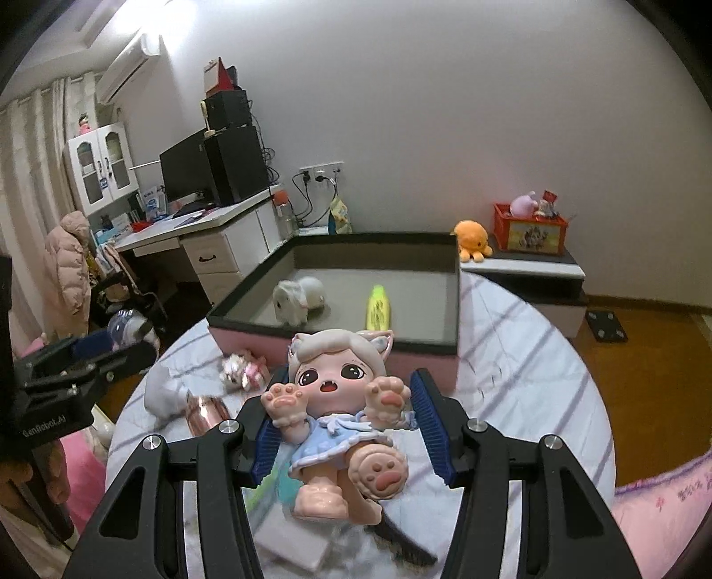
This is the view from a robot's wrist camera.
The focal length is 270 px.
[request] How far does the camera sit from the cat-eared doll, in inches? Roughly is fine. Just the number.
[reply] 4
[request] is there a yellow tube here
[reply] yes
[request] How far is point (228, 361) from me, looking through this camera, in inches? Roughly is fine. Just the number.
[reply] 11
